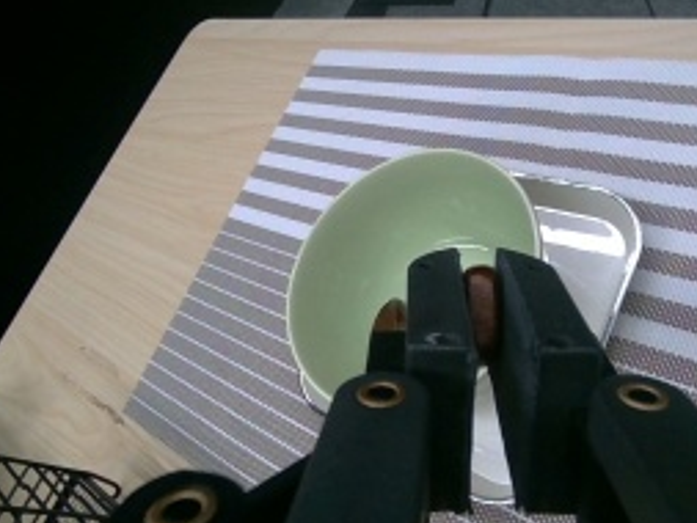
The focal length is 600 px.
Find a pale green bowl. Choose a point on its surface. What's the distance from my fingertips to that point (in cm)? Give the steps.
Where the fingertips would meet: at (461, 299), depth ≈ 11.2 cm
Pale green bowl: at (439, 199), depth ≈ 28.7 cm
Forward = object depth - fingertip depth = 28.7 - 11.2 = 17.5 cm
Right of the fingertips ≈ 0.3 cm
Down from the fingertips ≈ -3.5 cm
Total distance = √(forward² + right² + down²) = √(17.5² + 0.3² + (-3.5)²) = 17.8 cm
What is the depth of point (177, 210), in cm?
47.2
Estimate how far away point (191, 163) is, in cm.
48.8
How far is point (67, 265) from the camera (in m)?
0.520
